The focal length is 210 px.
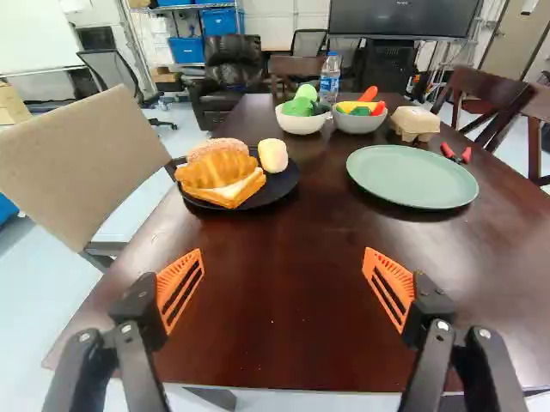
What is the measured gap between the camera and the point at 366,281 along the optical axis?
266 millimetres

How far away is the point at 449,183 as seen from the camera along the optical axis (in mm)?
419

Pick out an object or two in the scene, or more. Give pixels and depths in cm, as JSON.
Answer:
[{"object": "bottle", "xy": [328, 79], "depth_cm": 67.5}, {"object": "black plate", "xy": [283, 185], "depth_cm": 41.8}, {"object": "croissant", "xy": [216, 170], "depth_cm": 34.1}, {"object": "empty plate", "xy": [412, 176], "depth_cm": 44.2}, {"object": "pale roll", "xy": [273, 154], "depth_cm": 43.0}, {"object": "carton", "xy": [414, 123], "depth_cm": 56.5}]

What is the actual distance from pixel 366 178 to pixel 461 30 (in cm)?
338.5

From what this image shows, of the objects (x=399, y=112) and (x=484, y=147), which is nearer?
(x=399, y=112)

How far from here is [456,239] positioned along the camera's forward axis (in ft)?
1.039

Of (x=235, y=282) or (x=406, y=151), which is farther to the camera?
(x=406, y=151)

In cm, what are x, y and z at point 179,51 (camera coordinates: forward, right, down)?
(271.3, -138.0, -217.4)

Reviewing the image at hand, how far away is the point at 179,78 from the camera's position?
9.982 ft

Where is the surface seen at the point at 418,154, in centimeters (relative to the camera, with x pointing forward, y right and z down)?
(50.7, 34.1, -14.7)

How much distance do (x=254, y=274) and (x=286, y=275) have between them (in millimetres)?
43

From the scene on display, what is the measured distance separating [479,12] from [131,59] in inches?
212.15

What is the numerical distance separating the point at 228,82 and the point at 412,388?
3.015m

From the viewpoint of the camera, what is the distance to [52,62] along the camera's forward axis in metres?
2.792

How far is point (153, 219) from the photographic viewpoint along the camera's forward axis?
355 millimetres

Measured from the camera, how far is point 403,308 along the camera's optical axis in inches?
4.80

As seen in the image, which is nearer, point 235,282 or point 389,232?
point 235,282

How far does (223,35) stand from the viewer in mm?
2296
